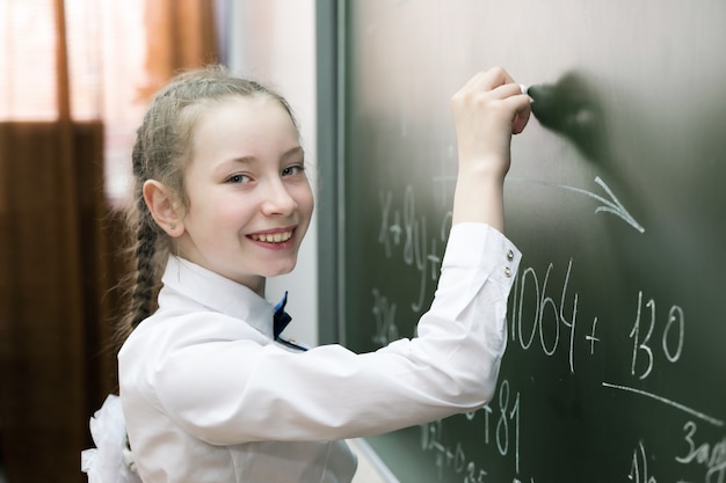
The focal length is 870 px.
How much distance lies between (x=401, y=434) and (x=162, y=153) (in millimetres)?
801

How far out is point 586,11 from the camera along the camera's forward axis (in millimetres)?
965

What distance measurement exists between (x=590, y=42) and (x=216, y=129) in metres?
0.46

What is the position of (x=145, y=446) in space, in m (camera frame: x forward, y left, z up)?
(1.06, 0.27, -0.25)

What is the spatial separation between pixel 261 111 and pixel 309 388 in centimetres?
38

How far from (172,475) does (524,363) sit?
18.9 inches

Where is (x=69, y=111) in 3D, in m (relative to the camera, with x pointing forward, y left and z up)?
(2.84, 0.96, 0.42)

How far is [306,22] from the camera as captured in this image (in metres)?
2.09

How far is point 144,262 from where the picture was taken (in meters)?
1.34

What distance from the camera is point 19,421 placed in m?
2.93

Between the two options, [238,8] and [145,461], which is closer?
[145,461]

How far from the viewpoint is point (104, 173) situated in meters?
2.90

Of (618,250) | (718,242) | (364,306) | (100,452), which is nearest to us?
(718,242)

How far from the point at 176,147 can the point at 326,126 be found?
91cm

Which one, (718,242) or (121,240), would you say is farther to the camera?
(121,240)

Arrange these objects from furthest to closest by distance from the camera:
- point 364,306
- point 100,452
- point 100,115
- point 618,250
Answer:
point 100,115
point 364,306
point 100,452
point 618,250

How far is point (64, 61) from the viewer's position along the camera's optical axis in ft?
9.27

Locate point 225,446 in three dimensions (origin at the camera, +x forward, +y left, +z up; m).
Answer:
(1.04, 0.17, -0.25)

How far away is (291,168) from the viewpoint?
1133mm

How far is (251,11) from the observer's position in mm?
2785

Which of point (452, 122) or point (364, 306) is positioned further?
point (364, 306)

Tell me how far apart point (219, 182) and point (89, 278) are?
79.6 inches

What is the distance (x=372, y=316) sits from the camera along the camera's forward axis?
1.82 meters
